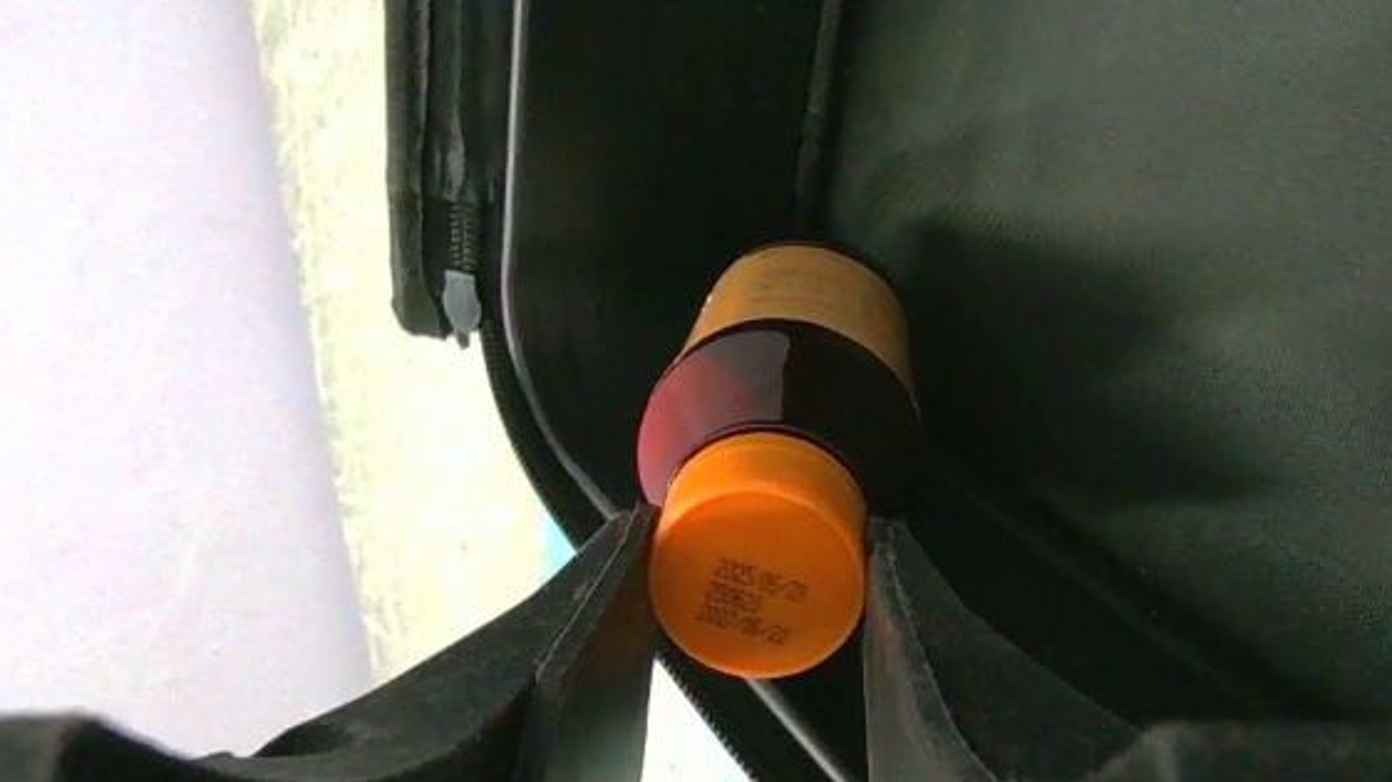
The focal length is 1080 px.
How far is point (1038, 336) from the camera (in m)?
0.209
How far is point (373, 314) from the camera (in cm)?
59.0
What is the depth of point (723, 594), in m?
0.136
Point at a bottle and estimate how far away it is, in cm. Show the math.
Pixel: (780, 430)
Endpoints: (645, 409), (900, 507)
Size in pixels = sqrt((900 - 645)^2 + (507 - 409)^2) = 273 px
Actual size ≈ 4.1 cm
Distance = focal length * actual size / size in pixels = 1080 * 4.1 / 273 = 16.2 cm
